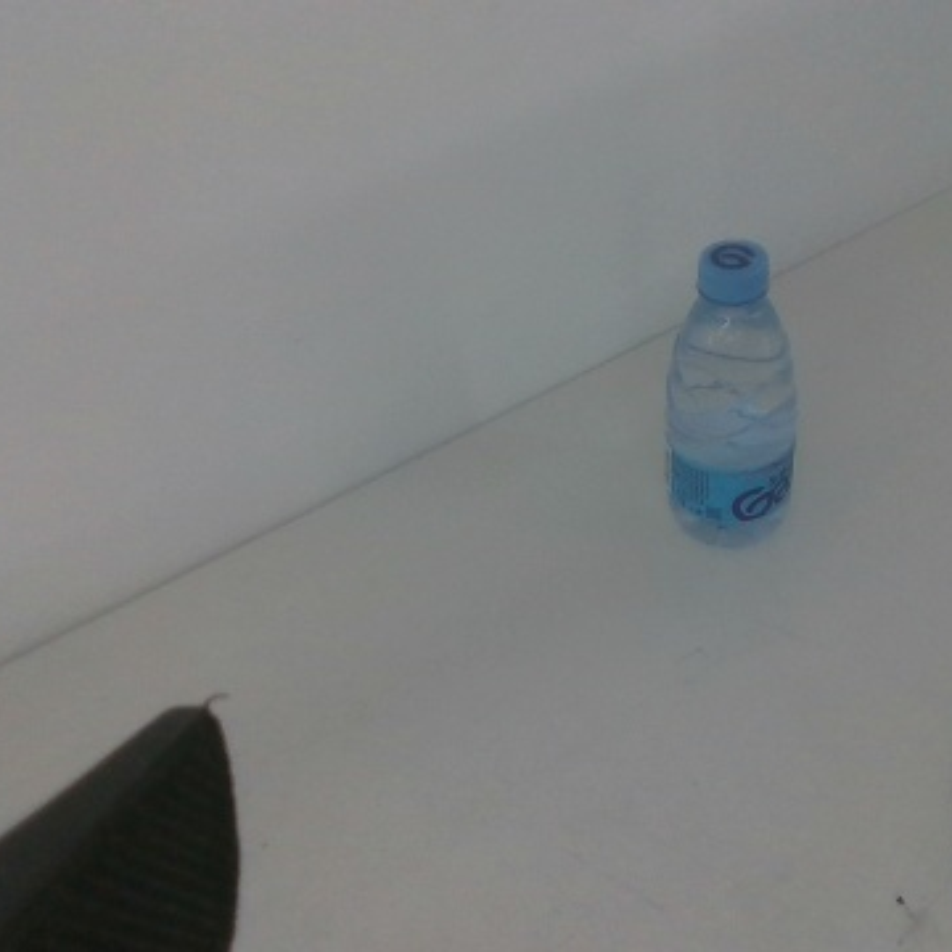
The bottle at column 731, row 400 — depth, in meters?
0.560 meters from the camera.
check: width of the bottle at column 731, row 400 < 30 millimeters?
No.
